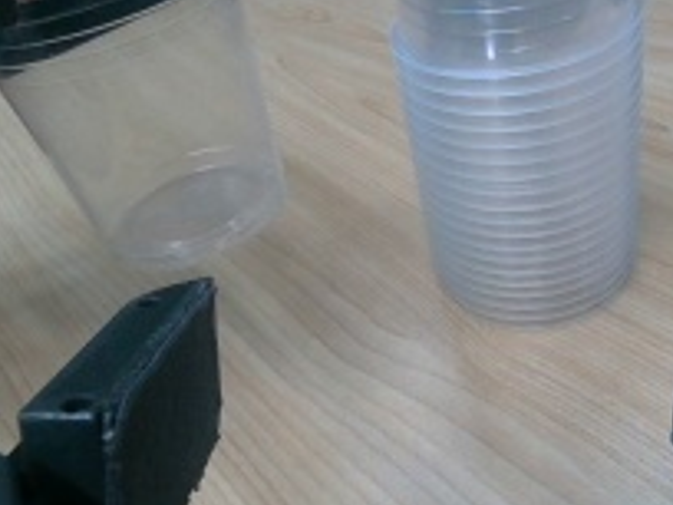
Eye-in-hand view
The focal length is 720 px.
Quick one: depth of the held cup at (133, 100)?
About 15.6 centimeters.
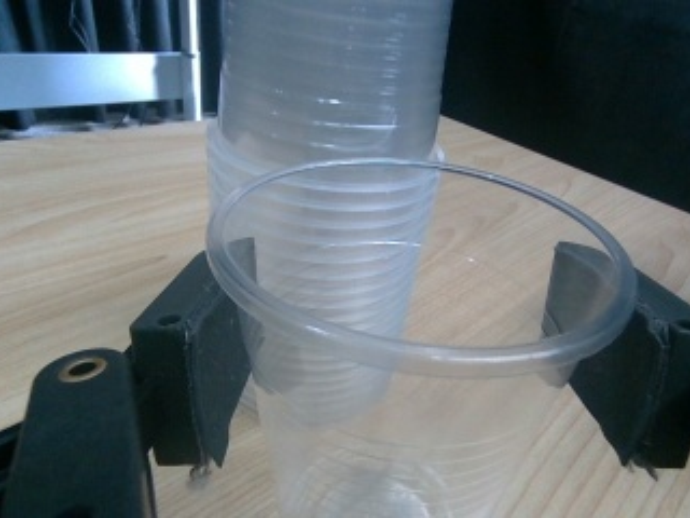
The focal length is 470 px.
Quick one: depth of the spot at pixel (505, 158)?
About 45.0 centimeters.
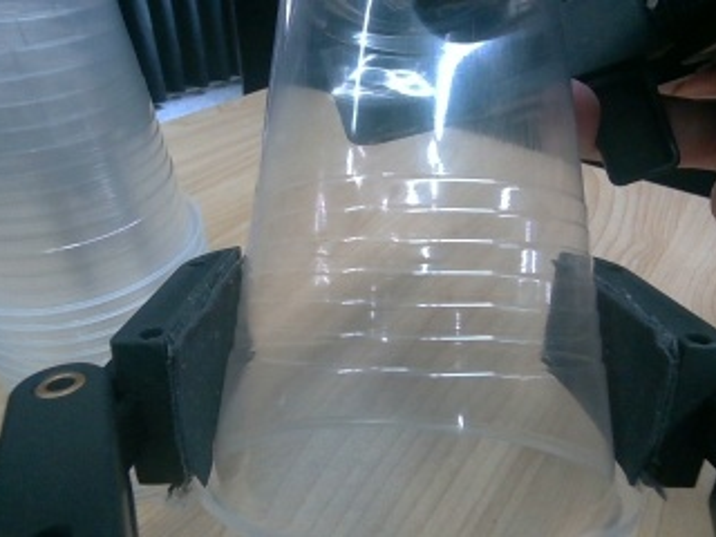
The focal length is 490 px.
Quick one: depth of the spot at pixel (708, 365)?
About 6.4 centimeters.
